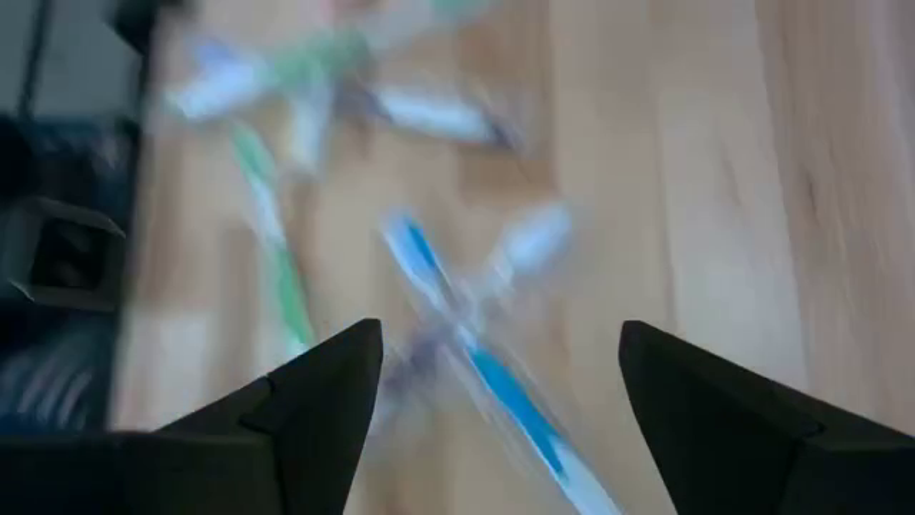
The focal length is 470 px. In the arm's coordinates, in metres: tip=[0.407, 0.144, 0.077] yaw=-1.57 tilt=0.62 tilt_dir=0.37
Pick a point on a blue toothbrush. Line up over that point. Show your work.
Blue toothbrush: at (479, 358)
Where the gripper would land: (535, 348)
Gap right in the image ≈ -0.023 m
Gap up in the image ≈ -0.004 m
Image right, in the arm's axes = (cos(yaw), sin(yaw)) = (cos(-1.57), sin(-1.57)) = (0.001, -1.000)
Image up, in the arm's axes = (-sin(yaw), cos(yaw)) = (1.000, 0.001)
Move = gap right · image right + gap up · image up = -0.023 · (0.001, -1.000) + (-0.004) · (1.000, 0.001) = (-0.004, 0.023) m
Target = tip + move = (0.407, 0.144) + (-0.004, 0.023) = (0.403, 0.167) m
Length of the move = √((-0.004)² + 0.023²) = 0.023 m
Lined up to begin with (within 0.02 m)? 0.023 ≥ 0.02, so no
